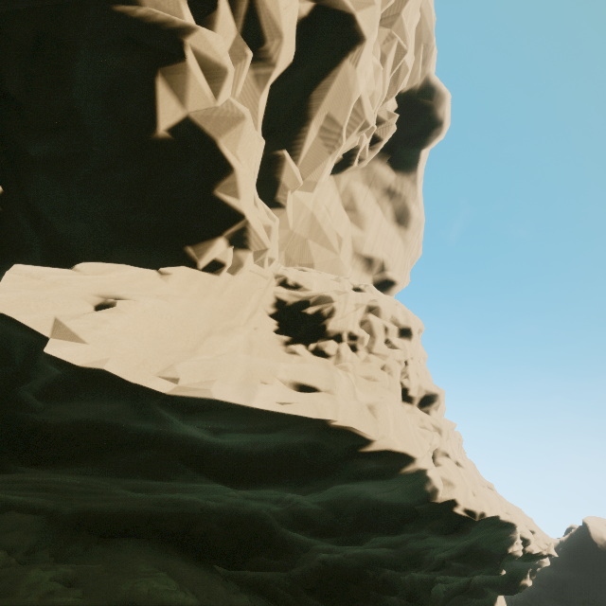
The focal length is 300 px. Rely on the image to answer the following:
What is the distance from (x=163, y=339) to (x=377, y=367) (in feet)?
22.1

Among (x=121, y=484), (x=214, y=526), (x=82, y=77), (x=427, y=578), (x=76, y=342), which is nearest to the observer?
(x=76, y=342)

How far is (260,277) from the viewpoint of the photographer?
1196 cm

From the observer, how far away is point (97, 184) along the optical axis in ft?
28.4

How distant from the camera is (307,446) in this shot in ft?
18.9

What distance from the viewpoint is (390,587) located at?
43.7 ft

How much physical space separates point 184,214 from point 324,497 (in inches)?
352

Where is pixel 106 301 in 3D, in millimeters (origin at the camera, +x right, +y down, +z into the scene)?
(-3554, -26, 5480)

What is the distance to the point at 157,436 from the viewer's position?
15.6 ft

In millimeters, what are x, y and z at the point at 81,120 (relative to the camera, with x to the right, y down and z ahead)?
(-6014, -4958, 8242)

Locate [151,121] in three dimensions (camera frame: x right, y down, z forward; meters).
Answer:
(-4.16, -4.97, 8.30)

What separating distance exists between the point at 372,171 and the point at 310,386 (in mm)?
20075

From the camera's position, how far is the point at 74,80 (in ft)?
26.4

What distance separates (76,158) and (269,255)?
266 inches

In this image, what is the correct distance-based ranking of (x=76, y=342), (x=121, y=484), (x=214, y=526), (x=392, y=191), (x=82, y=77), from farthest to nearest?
(x=392, y=191) > (x=214, y=526) > (x=82, y=77) > (x=121, y=484) > (x=76, y=342)

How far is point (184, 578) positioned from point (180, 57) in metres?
15.4

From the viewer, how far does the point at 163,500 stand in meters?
10.9

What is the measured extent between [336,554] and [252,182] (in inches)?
635

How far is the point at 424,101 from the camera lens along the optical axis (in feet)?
71.3

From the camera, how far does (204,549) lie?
11.3 m

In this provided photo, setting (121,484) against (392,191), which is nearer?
(121,484)

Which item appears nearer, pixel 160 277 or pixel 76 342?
pixel 76 342

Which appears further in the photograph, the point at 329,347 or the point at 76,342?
the point at 329,347
